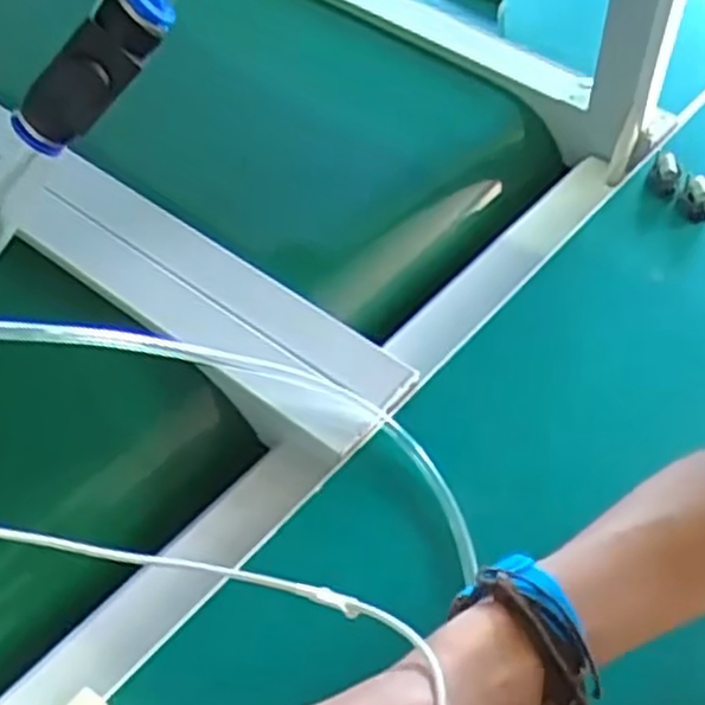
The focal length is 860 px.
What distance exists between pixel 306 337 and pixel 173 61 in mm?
395

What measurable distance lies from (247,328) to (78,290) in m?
0.132

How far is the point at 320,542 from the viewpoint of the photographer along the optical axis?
0.489 metres

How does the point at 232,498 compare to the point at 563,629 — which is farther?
the point at 232,498

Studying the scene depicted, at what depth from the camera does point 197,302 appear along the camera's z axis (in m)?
0.608

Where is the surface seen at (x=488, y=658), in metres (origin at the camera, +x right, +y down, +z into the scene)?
(0.049, 0.110, 0.299)

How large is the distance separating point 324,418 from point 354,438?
25 millimetres

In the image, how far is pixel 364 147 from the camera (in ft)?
2.787

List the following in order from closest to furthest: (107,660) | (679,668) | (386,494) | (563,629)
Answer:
(563,629), (679,668), (107,660), (386,494)

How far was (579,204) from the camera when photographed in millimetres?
705

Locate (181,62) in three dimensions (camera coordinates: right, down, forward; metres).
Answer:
(-0.155, -0.267, 0.845)

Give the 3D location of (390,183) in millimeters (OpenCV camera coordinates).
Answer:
(40, -169, 885)

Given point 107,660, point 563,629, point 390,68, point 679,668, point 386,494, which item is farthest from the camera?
point 390,68

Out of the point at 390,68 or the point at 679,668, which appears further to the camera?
the point at 390,68

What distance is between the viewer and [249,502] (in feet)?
1.766

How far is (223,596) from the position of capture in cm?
47.1

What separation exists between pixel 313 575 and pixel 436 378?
0.154 m

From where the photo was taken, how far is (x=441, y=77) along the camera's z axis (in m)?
0.792

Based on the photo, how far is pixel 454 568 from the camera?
472 mm

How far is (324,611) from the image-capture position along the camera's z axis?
0.470 metres

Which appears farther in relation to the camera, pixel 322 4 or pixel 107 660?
pixel 322 4

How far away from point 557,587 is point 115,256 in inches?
16.63
